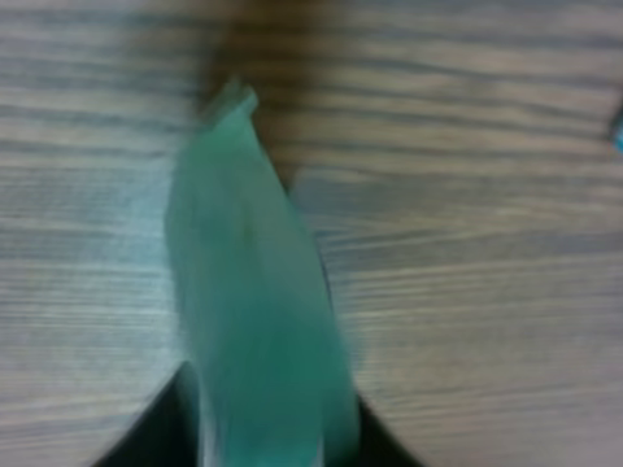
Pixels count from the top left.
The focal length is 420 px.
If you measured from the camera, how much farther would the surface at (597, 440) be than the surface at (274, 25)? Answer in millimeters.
153mm
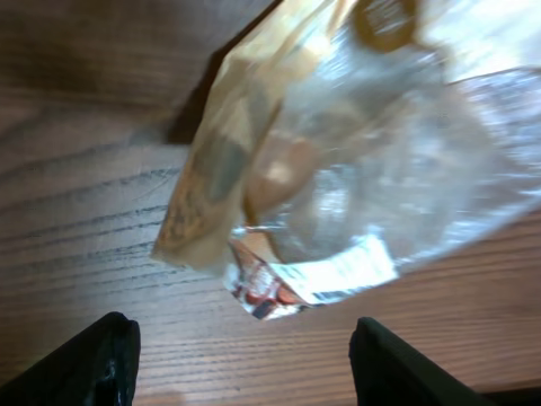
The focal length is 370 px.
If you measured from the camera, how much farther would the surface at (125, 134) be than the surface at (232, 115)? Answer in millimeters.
29mm
